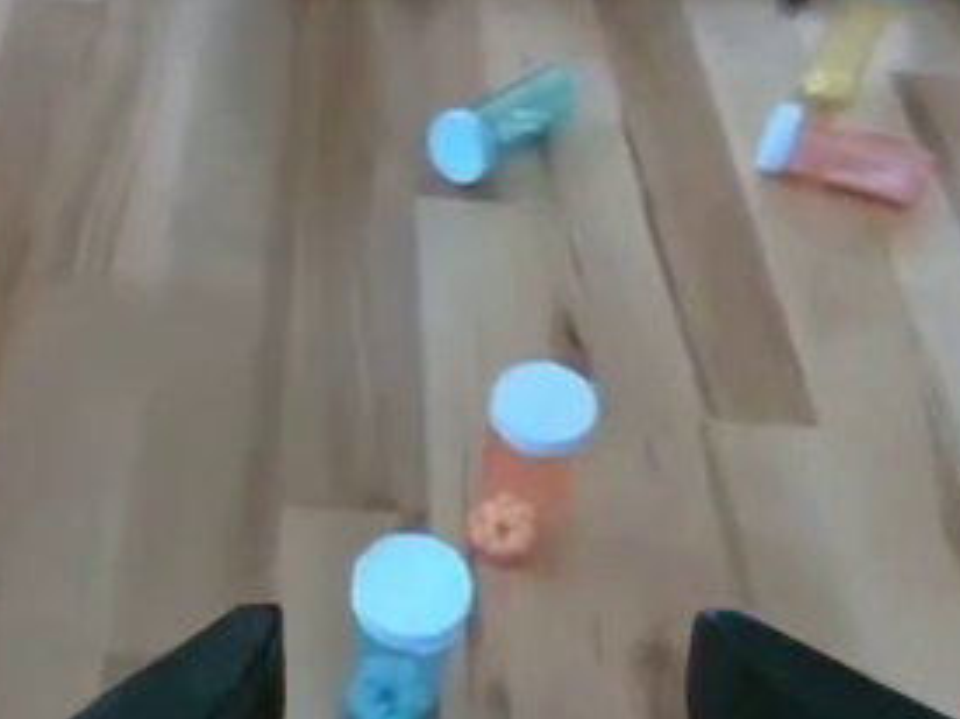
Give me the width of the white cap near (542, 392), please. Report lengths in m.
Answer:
0.026
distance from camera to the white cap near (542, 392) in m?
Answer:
0.285
